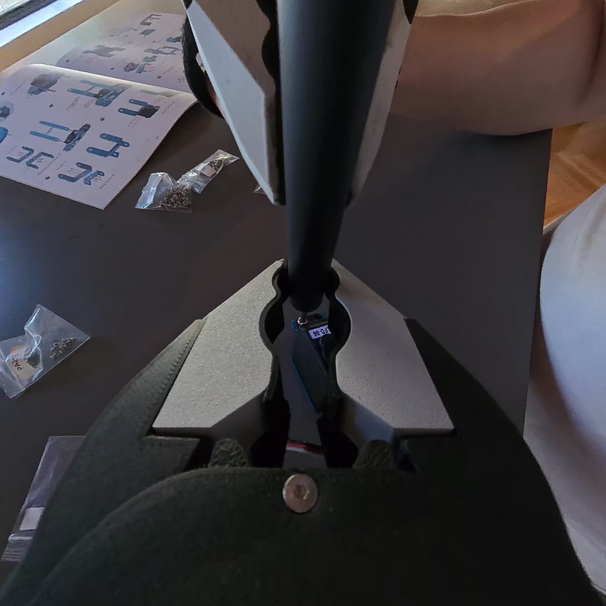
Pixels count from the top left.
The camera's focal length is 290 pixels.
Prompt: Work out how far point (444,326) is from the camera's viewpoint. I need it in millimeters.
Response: Looks like 211 millimeters.

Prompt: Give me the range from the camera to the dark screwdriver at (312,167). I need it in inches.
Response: The camera is 2.4 inches from the dark screwdriver at (312,167).

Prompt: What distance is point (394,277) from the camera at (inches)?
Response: Estimated at 9.1 inches.

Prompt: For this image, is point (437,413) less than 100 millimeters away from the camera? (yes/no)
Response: Yes.

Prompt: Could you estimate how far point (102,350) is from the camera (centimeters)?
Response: Its depth is about 22.4 centimeters.

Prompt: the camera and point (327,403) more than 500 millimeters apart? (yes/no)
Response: No.

